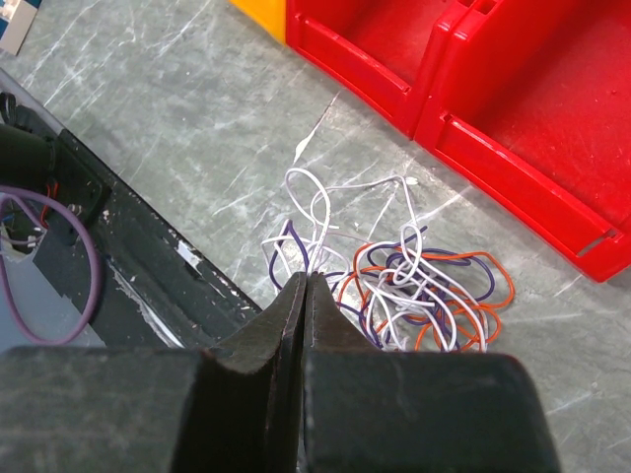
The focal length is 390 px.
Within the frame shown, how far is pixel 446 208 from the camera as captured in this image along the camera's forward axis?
0.240 meters

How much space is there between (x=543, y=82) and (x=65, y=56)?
48.6 centimetres

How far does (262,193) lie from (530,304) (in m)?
0.196

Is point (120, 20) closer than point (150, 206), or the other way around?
point (150, 206)

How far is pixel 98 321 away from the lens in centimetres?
34.3

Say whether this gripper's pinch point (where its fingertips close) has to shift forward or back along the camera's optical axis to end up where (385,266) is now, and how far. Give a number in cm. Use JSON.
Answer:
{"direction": "forward", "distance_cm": 9.4}

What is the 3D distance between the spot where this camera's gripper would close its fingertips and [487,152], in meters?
0.115

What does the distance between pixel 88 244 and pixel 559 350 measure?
0.382 metres

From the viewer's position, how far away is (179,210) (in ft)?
1.083

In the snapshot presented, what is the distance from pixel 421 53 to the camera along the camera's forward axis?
10.24 inches

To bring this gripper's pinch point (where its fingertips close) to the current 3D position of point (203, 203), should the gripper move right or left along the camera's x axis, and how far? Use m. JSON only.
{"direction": "left", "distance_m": 0.094}

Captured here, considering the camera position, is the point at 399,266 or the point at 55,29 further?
the point at 55,29

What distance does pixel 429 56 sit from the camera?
0.617ft

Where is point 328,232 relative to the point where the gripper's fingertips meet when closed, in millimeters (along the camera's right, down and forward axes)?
(9, -20, 121)

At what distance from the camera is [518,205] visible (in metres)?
0.193

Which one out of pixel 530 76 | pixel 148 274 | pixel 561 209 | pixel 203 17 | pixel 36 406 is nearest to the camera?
pixel 36 406

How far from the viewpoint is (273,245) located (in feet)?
0.942

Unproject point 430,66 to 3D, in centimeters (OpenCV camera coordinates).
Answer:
(5.3, -8.3, 19.0)

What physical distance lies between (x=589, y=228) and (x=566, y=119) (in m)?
0.080

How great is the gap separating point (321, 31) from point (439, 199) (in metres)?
0.129

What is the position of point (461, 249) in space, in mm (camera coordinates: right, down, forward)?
(83, 9, 233)

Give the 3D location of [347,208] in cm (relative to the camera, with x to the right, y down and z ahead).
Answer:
(1.6, -1.8, 26.7)

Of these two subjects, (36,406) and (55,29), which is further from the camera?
(55,29)

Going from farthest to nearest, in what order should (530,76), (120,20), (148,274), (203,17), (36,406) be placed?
(120,20), (203,17), (148,274), (530,76), (36,406)

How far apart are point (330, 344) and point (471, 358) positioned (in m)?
0.050

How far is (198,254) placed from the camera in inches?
12.36

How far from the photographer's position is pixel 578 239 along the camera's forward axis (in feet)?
0.585
